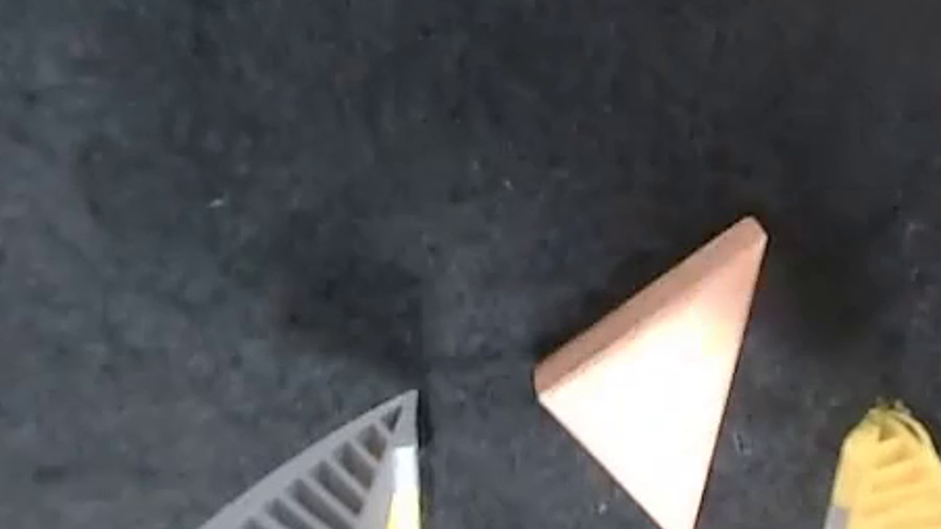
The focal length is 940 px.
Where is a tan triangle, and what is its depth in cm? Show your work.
Position in the image: (638, 384)
Edge pixels: (566, 345), (729, 387)
Size in pixels = sqrt((729 - 566)^2 + (387 - 345)^2) = 168 px
Physical size ≈ 2.2 cm
Depth = focal length * physical size / size in pixels = 940 * 2.2 / 168 = 12.3 cm
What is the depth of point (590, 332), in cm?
12.4
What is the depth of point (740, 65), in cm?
11.2
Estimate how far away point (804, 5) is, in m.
0.11
